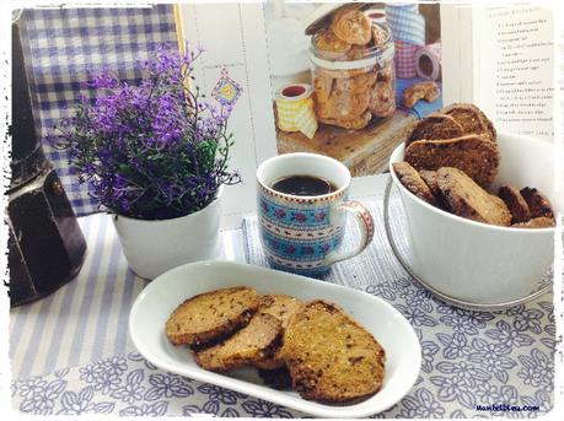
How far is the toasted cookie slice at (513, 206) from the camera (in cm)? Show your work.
Opposite edges: (505, 185), (523, 222)
Actual size ≈ 4.9 cm
Size in the image = √((523 - 505)² + (222 - 185)²) = 41 px
Focal length ≈ 610 px
Distance from the camera = focal length · actual size / size in the image = 610 · 4.9 / 41 = 72.9 cm
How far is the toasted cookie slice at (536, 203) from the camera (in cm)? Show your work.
Opposite edges: (527, 186), (542, 216)
Actual size ≈ 4.0 cm
Size in the image = √((542 - 527)² + (216 - 186)²) = 34 px
Distance from the camera = focal length · actual size / size in the image = 610 · 4.0 / 34 = 71.8 cm
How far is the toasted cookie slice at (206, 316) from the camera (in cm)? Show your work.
Opposite edges: (165, 335), (257, 294)
Actual size ≈ 11.2 cm
Size in the image = √((257 - 165)² + (335 - 294)²) = 101 px
Distance from the camera = focal length · actual size / size in the image = 610 · 11.2 / 101 = 67.6 cm
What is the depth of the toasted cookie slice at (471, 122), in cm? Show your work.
Opposite edges: (452, 104), (495, 140)
Actual size ≈ 7.0 cm
Size in the image = √((495 - 452)² + (140 - 104)²) = 56 px
Distance from the camera = focal length · actual size / size in the image = 610 · 7.0 / 56 = 76.2 cm
